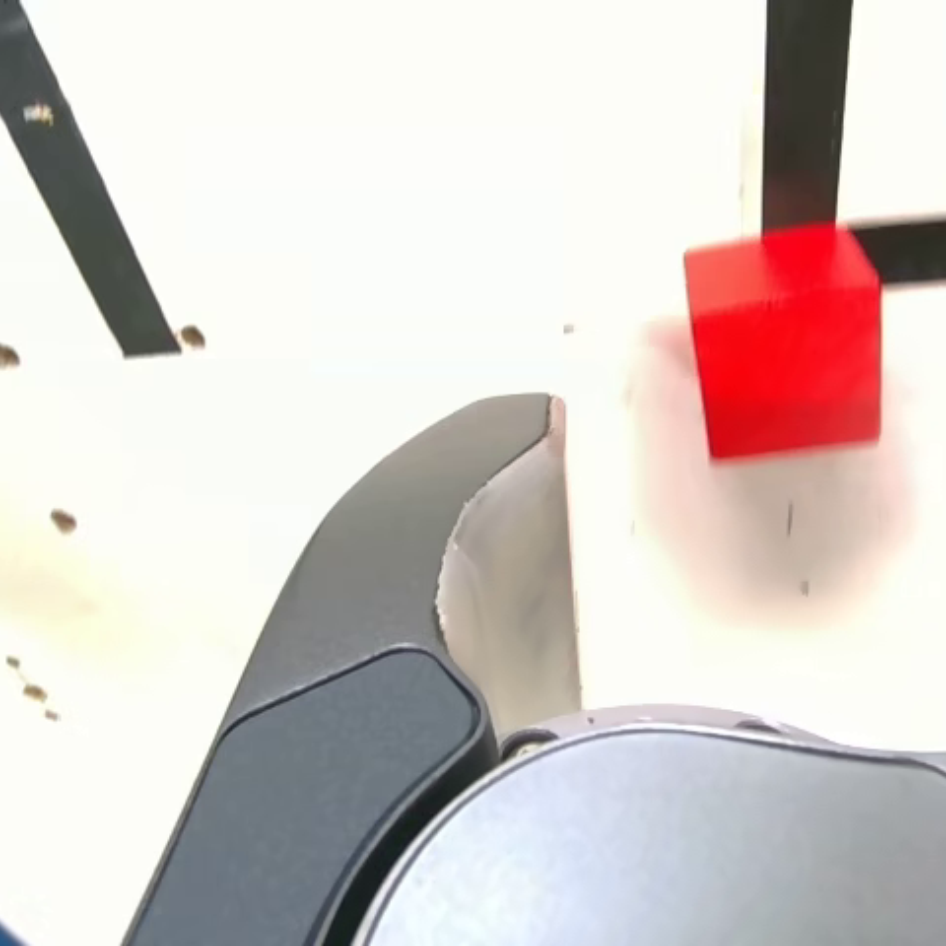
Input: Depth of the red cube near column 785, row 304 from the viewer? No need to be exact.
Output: 16 centimetres.
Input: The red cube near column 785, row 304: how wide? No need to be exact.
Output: 4 centimetres.
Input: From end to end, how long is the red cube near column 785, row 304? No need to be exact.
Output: 6 centimetres.
